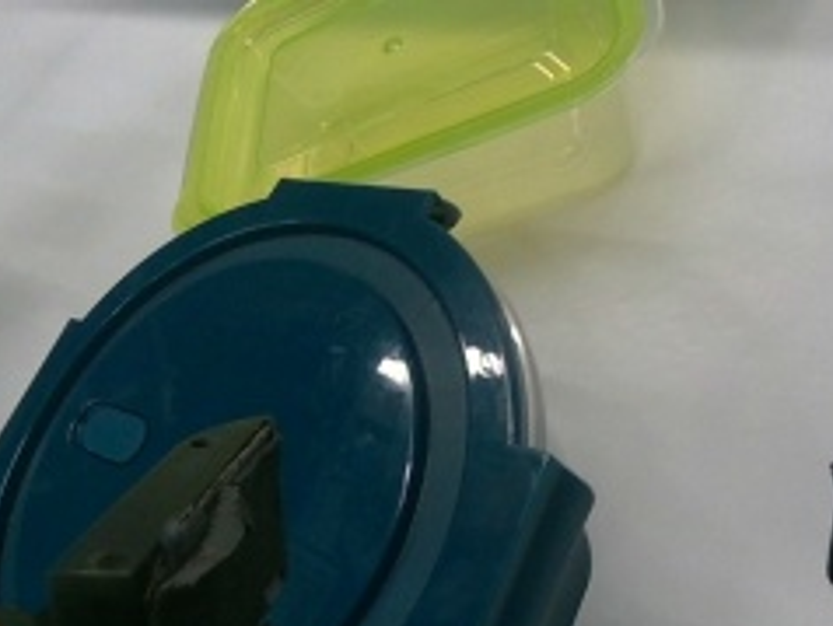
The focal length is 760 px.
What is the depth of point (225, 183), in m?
0.241
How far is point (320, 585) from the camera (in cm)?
14.0
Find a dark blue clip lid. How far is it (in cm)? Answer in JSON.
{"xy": [344, 491], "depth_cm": 14.6}
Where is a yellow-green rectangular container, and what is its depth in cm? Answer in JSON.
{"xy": [428, 96], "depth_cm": 22.0}
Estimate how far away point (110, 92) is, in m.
0.403
